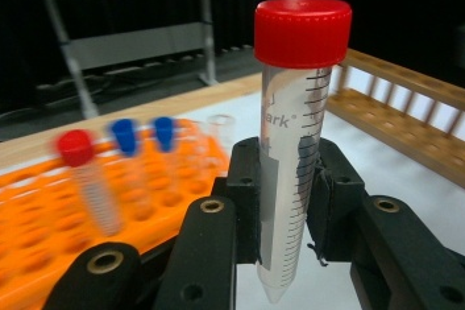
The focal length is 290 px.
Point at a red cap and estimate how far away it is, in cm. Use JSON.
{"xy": [74, 144], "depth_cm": 14.6}
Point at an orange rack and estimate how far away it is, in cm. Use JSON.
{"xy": [37, 230], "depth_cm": 19.5}
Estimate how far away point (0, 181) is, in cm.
22.8
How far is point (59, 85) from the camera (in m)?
1.871
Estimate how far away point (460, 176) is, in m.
0.305
